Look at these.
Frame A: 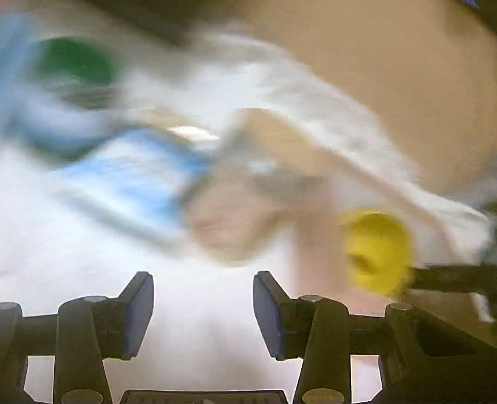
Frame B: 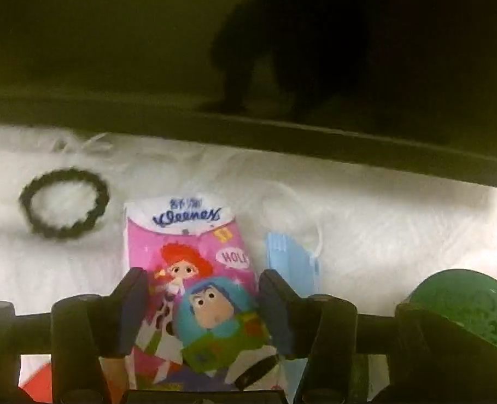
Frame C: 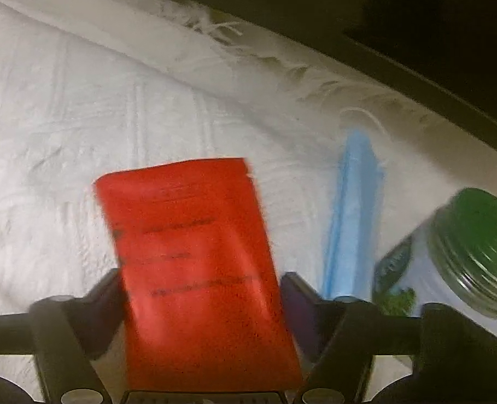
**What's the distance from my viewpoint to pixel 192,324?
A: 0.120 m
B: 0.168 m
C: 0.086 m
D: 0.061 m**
A

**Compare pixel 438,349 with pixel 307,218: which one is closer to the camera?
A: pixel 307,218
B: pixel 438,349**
B

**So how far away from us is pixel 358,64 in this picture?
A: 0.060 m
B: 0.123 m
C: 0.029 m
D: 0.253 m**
D

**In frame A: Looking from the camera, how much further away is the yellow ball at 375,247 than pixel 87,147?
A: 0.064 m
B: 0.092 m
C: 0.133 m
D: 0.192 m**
B

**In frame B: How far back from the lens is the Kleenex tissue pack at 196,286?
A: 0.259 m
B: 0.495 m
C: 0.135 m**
C

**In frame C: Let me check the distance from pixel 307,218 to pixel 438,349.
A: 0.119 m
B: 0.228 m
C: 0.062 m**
A

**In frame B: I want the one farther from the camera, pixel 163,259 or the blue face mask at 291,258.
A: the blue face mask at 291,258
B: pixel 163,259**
A

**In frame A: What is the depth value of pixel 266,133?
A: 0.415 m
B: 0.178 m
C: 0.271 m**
C

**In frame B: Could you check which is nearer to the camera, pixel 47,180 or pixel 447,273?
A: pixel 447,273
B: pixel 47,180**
A

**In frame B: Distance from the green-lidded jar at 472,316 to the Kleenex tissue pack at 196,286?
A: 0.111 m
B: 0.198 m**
A

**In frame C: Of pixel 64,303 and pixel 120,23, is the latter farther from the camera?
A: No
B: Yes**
B

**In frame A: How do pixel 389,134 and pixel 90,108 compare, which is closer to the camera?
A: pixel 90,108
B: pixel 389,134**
A

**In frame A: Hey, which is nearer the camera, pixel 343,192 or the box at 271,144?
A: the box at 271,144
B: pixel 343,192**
A

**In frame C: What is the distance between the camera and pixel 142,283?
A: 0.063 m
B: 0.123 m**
B

